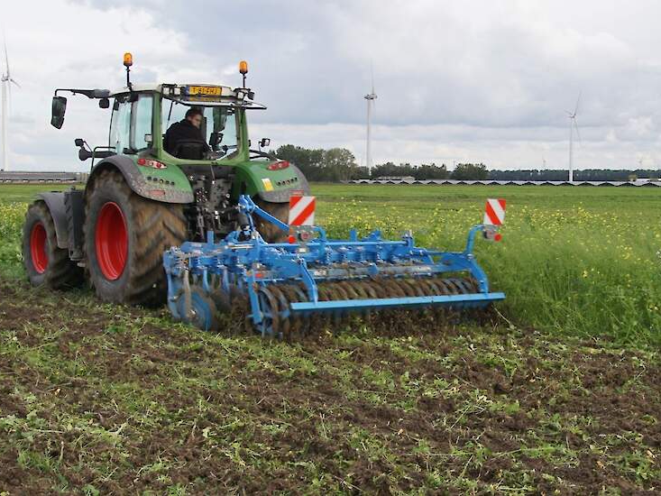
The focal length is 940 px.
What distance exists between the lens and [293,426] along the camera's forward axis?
16.8 ft

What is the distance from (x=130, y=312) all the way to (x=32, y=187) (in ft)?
161

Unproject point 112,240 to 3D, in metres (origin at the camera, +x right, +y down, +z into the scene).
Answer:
(-2.20, -0.08, 9.56)

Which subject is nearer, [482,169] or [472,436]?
[472,436]

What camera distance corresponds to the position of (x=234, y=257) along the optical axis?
7981 millimetres

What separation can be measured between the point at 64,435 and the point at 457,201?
108 feet

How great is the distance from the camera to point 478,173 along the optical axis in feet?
245

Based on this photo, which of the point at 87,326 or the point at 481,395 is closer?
the point at 481,395

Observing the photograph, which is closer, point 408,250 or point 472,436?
point 472,436

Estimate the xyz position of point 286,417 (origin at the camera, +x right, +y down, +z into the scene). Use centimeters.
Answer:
(-25, 95, 525)

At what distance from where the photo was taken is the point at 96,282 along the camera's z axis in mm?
9353

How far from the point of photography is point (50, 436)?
4.77 meters

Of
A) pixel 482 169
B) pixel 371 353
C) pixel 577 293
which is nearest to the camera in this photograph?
pixel 371 353

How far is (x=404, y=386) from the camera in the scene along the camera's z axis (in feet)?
19.6

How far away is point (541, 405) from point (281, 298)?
8.15ft

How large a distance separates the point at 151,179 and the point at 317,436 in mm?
4154

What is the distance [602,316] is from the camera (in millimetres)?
8267

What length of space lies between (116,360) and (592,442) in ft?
10.8

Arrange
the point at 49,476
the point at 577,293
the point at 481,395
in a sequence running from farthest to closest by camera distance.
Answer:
the point at 577,293
the point at 481,395
the point at 49,476

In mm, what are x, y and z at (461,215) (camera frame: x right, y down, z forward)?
(3153, -772, 22596)

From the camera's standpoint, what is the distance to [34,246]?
36.3ft

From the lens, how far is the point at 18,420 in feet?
16.4

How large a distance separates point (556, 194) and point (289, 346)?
40.2 meters
